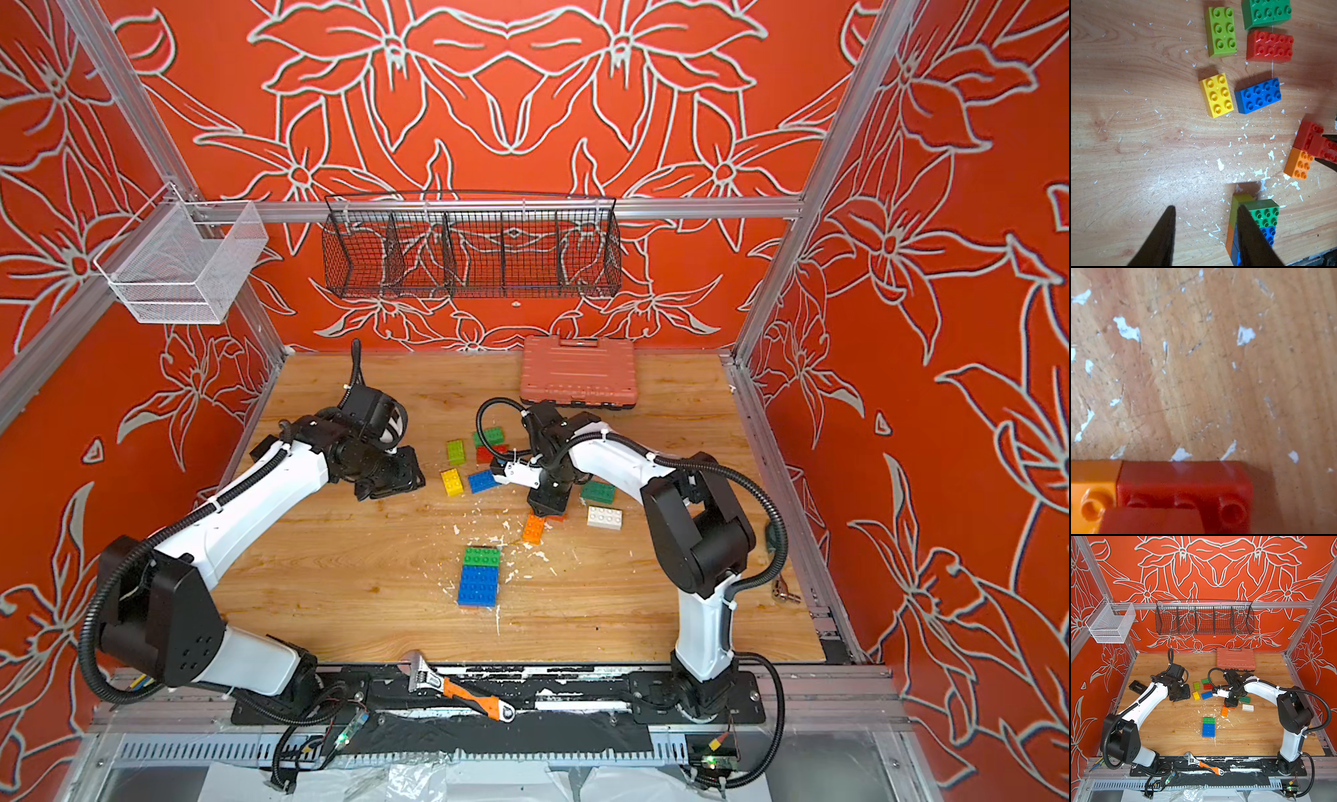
What is the depth value of the spot at x=1220, y=425 (centimetres)? 12.6 cm
How far is the spot at x=1256, y=371 from me, looking through this camera (centimetres)? 12.4 cm
At what distance from the camera does the spot at x=1286, y=362 appear (centimetres)? 12.5 cm
Say the depth of the spot at x=1308, y=329. (in centimetres) 12.4 cm
Please report the distance between the lens and the spot at x=1175, y=367. (in centimetres) 11.9 cm
